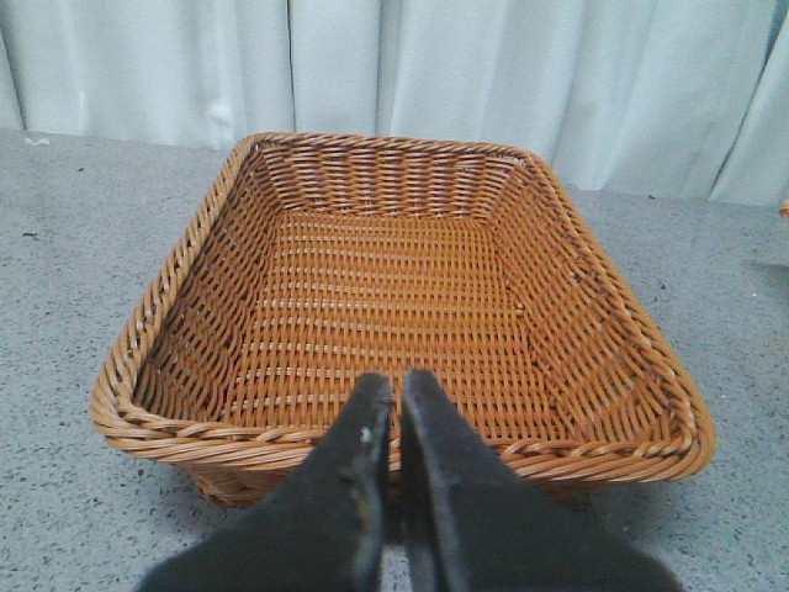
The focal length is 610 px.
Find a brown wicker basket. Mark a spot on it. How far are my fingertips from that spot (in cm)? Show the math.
Where the fingertips would meet: pixel (393, 444), depth ~ 11.6 cm
Brown wicker basket: pixel (335, 258), depth ~ 43.0 cm
Forward = object depth - fingertip depth = 43.0 - 11.6 = 31.4 cm
Right of the fingertips ~ -4.2 cm
Down from the fingertips ~ -4.2 cm
Distance = sqrt(forward**2 + right**2 + down**2) = sqrt(31.4**2 + (-4.2)**2 + (-4.2)**2) = 32.0 cm
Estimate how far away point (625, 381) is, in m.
0.283
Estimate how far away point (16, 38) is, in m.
0.584
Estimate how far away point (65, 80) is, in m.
0.599
